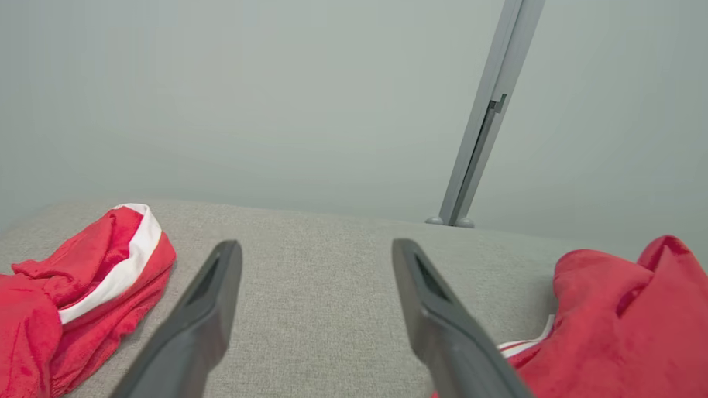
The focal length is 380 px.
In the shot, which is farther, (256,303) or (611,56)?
(611,56)

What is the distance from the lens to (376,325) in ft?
1.013

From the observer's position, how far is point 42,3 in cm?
58.9

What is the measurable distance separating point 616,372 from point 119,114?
788 mm

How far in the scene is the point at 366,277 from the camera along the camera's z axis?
14.53 inches

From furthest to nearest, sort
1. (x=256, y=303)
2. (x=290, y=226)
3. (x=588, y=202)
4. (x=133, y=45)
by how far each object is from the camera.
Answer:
(x=588, y=202) > (x=133, y=45) > (x=290, y=226) > (x=256, y=303)

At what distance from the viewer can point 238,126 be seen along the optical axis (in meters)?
0.709

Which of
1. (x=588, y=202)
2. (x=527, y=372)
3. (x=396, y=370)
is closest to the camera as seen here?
(x=527, y=372)

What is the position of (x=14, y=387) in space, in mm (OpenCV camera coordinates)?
(-180, 100, 178)

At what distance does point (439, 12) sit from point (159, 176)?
0.596 metres

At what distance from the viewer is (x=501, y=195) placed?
0.832 m

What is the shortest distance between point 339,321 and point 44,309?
8.07 inches

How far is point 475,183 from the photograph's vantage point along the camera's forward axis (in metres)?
0.816

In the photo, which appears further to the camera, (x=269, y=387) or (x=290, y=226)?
(x=290, y=226)

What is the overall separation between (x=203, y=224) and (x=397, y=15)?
472 millimetres

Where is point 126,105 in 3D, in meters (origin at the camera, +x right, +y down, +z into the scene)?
(-0.412, -0.171, 0.672)

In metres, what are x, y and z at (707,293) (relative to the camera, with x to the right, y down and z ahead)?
(0.284, 0.076, 0.309)

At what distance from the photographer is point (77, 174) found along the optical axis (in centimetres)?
71.8

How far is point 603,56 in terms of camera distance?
718mm

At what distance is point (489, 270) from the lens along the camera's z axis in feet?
1.363

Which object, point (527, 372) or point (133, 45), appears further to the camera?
point (133, 45)

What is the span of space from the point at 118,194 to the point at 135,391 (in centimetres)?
80.2
